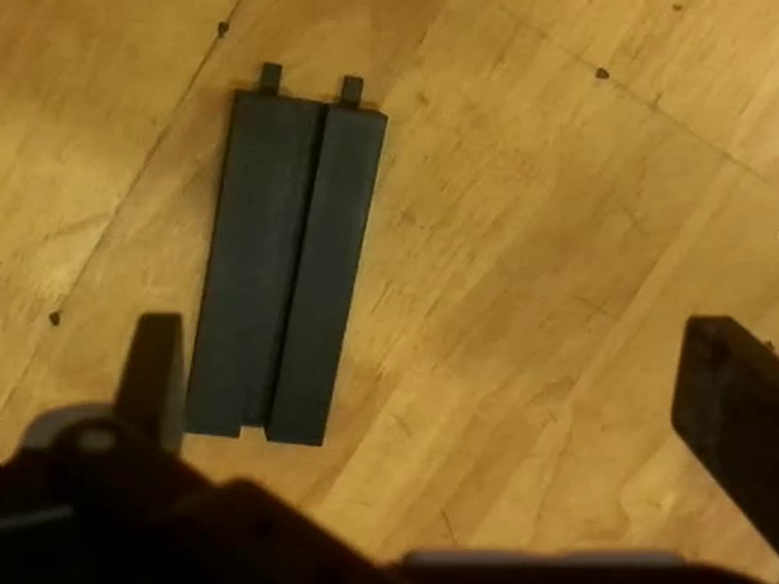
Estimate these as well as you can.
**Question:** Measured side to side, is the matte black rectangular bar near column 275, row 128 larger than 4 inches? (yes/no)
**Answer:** No.

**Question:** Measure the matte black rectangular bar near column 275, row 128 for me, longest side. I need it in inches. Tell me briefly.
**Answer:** Maybe 6.1 inches.

